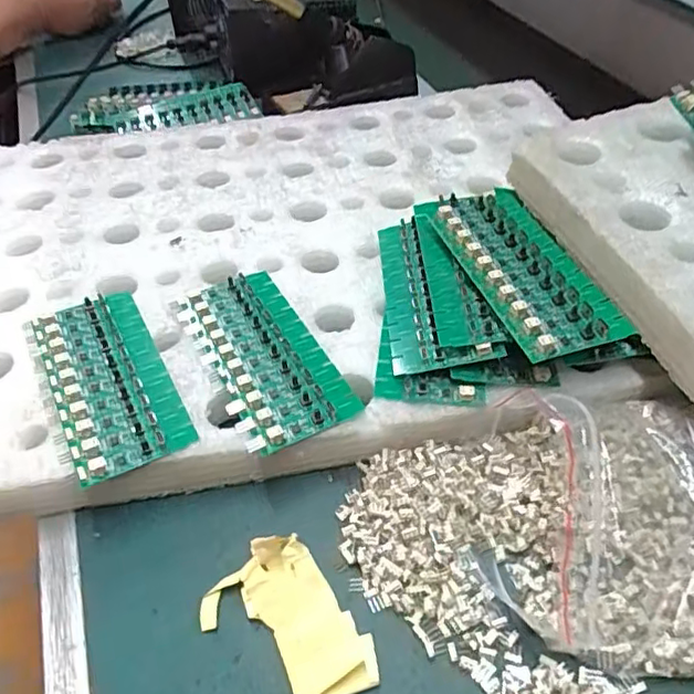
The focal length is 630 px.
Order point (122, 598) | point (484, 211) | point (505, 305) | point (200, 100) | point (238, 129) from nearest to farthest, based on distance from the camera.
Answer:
point (122, 598)
point (505, 305)
point (484, 211)
point (238, 129)
point (200, 100)

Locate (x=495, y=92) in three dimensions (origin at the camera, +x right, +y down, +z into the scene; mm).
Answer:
(140, -239, 595)

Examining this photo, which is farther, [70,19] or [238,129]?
[70,19]

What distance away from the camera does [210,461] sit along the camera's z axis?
33.7cm

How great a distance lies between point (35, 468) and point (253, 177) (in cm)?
28.9

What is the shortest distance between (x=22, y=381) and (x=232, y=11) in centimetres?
46.3

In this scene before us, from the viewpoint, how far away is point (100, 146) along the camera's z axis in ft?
1.853

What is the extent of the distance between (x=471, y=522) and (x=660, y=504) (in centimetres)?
9.8

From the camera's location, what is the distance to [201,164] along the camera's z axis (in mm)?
541

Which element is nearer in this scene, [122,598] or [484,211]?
[122,598]

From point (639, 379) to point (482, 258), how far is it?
113 mm

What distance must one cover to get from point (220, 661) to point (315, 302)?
0.218 m

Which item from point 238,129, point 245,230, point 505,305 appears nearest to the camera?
point 505,305

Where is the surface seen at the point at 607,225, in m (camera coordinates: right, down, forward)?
(0.147, -0.068, 0.357)

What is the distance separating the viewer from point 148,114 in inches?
24.82

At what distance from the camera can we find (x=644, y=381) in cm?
35.9

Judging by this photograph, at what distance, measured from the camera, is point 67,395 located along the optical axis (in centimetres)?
35.5

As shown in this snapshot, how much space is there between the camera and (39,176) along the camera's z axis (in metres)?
0.529

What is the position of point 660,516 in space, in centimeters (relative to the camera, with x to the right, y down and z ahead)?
(16.2, 8.8, 32.7)

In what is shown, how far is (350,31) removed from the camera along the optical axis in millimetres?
626

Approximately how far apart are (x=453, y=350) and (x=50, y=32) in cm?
77.4

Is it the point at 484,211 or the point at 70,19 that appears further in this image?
the point at 70,19

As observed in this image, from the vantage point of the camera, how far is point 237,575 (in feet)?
1.036
